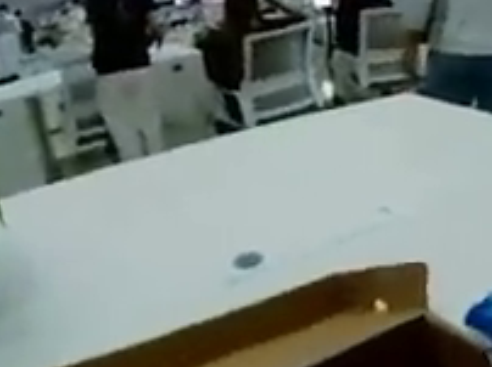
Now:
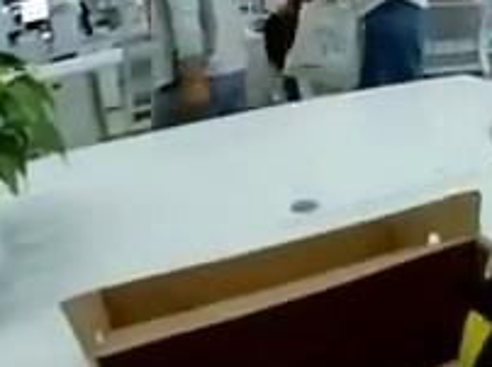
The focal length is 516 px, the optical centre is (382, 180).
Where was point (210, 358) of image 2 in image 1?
out of view
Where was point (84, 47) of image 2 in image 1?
[25, 68]
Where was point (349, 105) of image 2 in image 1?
[290, 135]
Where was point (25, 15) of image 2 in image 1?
out of view
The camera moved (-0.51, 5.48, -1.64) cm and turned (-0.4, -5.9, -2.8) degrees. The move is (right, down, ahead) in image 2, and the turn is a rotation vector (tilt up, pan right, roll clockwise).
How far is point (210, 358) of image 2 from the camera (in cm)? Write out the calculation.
Same point in image 1: out of view, so can't triangulate
Depth: about 30.1 cm
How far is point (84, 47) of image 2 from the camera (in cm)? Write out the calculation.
Same point in image 1: (25, 68)
Lens distortion: too large to triangulate
Depth: about 456.4 cm
